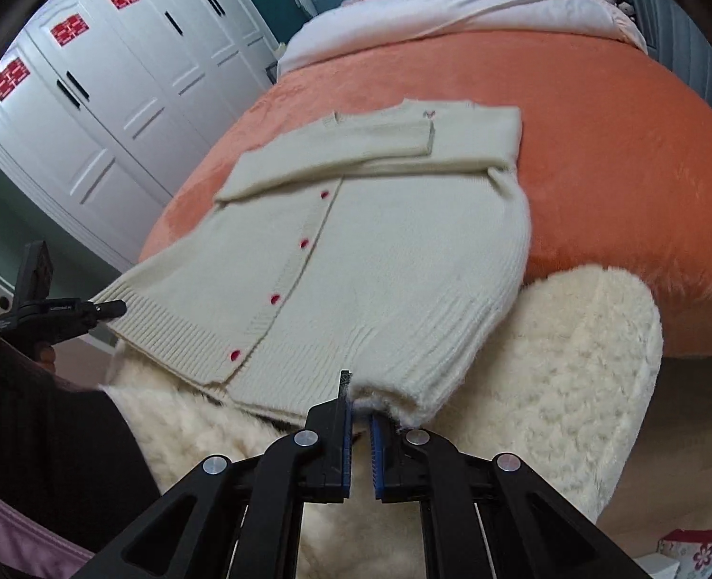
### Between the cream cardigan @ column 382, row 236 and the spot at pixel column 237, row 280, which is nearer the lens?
the cream cardigan @ column 382, row 236

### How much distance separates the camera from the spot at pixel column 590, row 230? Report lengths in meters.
It's roughly 0.230 metres from the lens.

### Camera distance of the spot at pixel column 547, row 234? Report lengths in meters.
Looks like 0.247 metres.

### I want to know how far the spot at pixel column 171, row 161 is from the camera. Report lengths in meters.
About 1.224 metres from the camera.

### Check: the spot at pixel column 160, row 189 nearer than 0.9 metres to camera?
No.

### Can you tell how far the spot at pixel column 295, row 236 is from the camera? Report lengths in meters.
About 0.325 metres from the camera.

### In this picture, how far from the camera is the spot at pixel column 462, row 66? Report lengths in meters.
Its depth is about 0.529 metres.

